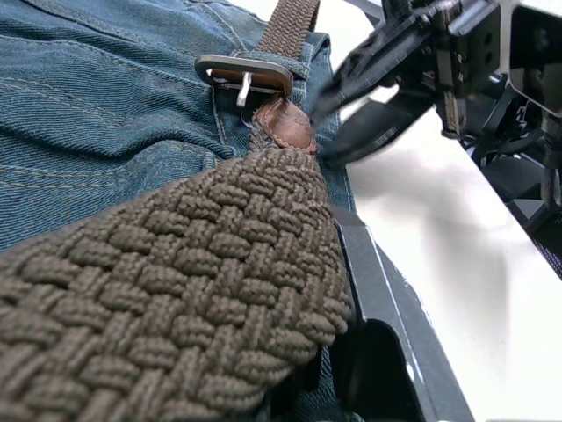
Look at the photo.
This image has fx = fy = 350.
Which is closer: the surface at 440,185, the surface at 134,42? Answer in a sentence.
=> Of the surface at 134,42 and the surface at 440,185, the one nearer the lens is the surface at 134,42.
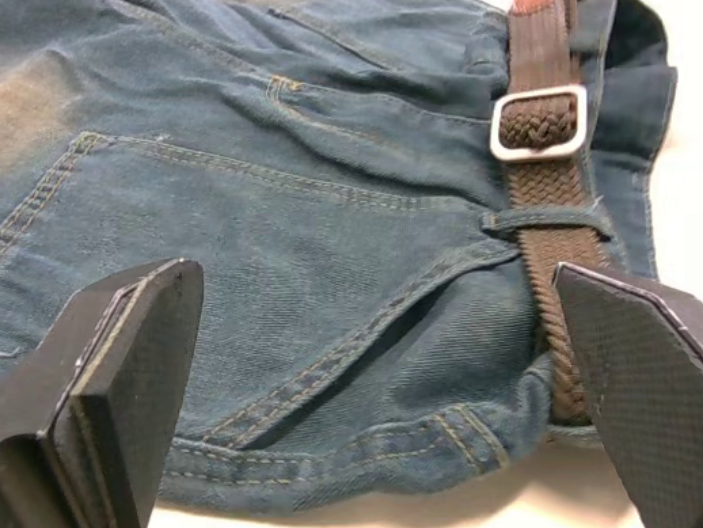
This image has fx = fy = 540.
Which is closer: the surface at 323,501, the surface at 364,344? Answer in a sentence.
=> Of the surface at 364,344 and the surface at 323,501, the one nearer the lens is the surface at 323,501.
